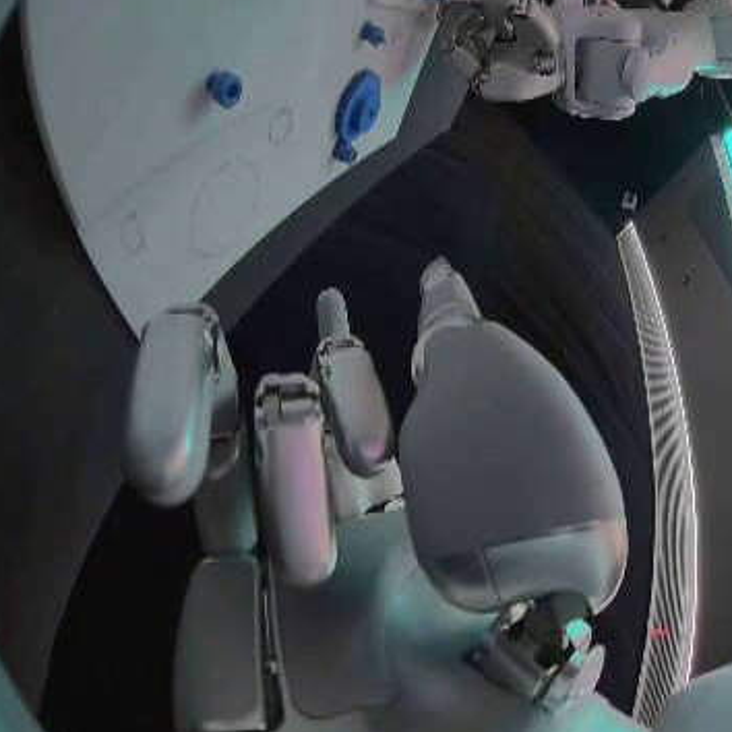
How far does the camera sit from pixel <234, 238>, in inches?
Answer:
Roughly 8.4in.
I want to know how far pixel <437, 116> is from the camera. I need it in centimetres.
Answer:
Close to 51.4cm.
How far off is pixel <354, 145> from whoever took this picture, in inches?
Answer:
Maybe 11.7in.
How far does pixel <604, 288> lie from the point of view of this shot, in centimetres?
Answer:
121.8cm.
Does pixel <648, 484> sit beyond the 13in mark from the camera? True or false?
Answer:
true
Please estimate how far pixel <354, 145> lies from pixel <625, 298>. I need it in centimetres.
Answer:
Around 201.2cm, point to point.
